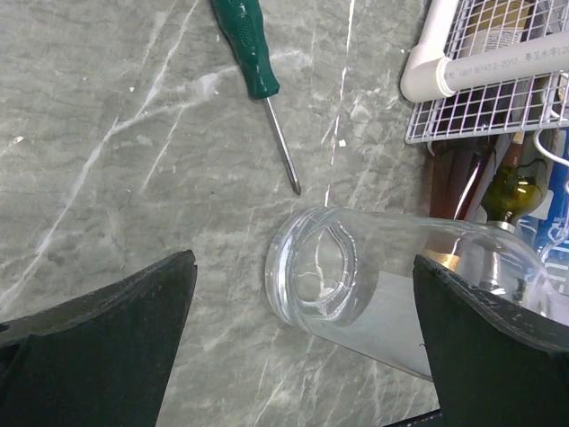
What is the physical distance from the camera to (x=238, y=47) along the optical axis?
0.251 metres

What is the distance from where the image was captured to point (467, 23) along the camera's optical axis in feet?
1.179

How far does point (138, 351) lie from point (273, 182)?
0.191 meters

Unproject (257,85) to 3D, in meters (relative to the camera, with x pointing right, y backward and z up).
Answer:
(-0.017, -0.259, 0.084)

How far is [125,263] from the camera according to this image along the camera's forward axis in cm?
23.1

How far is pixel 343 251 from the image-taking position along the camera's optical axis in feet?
0.796

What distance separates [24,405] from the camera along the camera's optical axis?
2.71 inches

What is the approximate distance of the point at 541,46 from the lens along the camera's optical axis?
0.253 metres

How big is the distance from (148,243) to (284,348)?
0.430ft

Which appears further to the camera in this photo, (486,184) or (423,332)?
(486,184)

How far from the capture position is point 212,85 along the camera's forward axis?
25.6 cm

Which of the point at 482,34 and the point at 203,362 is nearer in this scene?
the point at 203,362

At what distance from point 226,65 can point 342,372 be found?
26.2 cm

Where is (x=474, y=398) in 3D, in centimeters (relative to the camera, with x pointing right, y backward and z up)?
(4.4, -8.6, -4.3)

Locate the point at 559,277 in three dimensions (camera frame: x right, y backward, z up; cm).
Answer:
(35.1, -46.2, -8.2)

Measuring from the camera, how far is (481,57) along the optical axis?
0.289 m

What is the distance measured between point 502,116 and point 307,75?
157 mm

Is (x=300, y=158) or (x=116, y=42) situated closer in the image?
(x=116, y=42)

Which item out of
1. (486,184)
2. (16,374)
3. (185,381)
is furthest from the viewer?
(486,184)

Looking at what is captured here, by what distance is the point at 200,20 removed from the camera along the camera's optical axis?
250 mm

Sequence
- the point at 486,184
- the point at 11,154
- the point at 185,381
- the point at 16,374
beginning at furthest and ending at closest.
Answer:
the point at 486,184 → the point at 185,381 → the point at 11,154 → the point at 16,374

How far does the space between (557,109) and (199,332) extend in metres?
0.298

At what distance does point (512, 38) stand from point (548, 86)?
0.097 m
